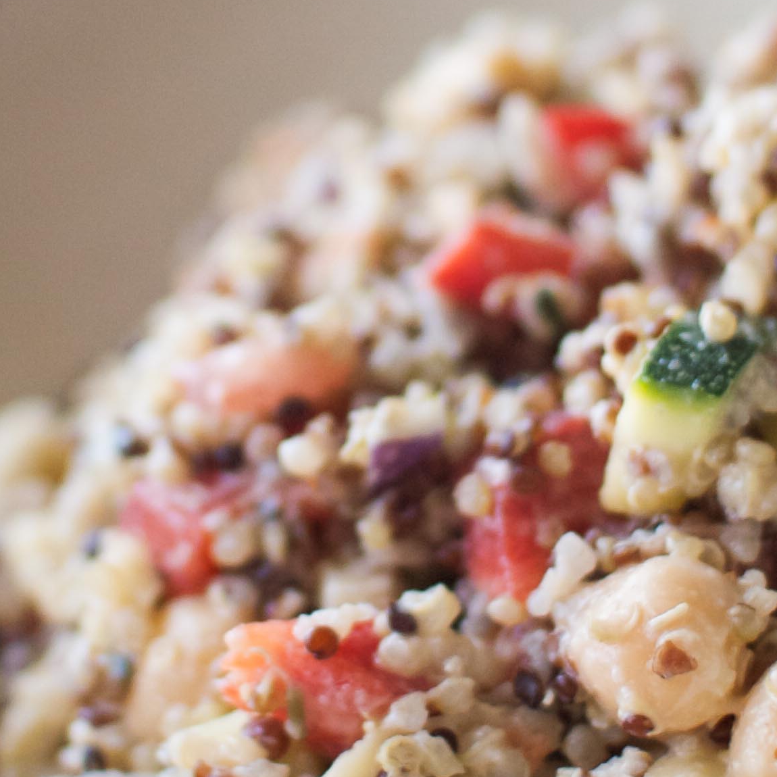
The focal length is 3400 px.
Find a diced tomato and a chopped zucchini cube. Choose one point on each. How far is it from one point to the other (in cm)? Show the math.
Diced tomato: at (311, 679), depth ≈ 20.4 cm
Chopped zucchini cube: at (676, 415), depth ≈ 20.4 cm
Difference in the image plane ≈ 2.7 cm
Depth difference = 20.4 − 20.4 = 0.0 cm
Total distance = √(difference in the image plane² + depth difference²) = √(2.7² + 0.0²) = 2.7 cm
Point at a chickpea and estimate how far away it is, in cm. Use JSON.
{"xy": [659, 642], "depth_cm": 19.6}
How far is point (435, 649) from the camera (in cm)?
20.5
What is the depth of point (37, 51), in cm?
28.6
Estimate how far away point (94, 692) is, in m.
0.22
